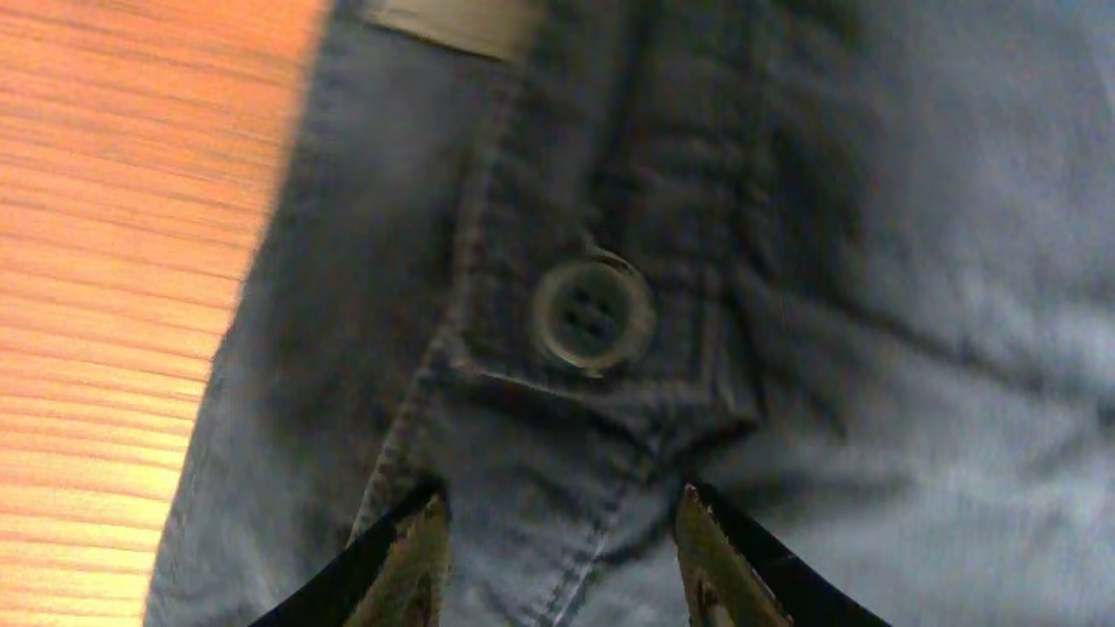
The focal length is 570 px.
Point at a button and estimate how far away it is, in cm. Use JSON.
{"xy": [594, 307], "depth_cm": 9.5}
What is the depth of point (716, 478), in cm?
10.4
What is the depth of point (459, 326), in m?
0.092
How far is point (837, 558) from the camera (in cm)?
11.4
